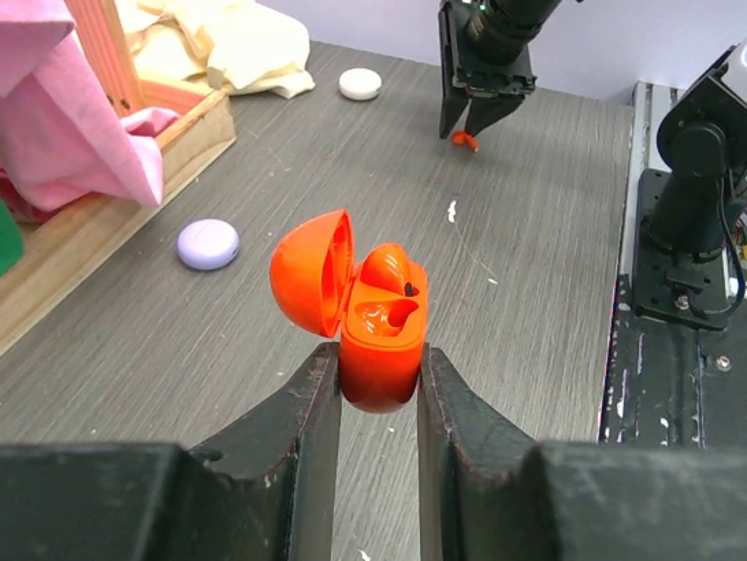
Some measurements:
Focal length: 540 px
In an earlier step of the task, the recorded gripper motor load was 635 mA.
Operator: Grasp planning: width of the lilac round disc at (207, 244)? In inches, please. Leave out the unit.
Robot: 1.9
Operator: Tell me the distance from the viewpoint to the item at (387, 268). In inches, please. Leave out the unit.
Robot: 5.6
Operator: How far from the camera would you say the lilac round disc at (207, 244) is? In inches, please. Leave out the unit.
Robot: 16.7
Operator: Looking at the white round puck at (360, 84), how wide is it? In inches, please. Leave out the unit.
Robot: 1.9
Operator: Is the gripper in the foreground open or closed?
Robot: The gripper is closed around an object.
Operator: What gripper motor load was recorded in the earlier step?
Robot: 635 mA
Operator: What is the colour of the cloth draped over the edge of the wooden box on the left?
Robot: Pink
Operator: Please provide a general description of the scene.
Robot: A dark gripper in the foreground holds a glossy orange case-like object with its lid raised above a grey wood-grain surface. Two small rounded objects, one lilac and one white, rest on the surface near a wooden box with pink and cream cloths on the left. Another dark robotic arm is visible at the top, and black mechanical equipment stands beside a metal rail on the right.
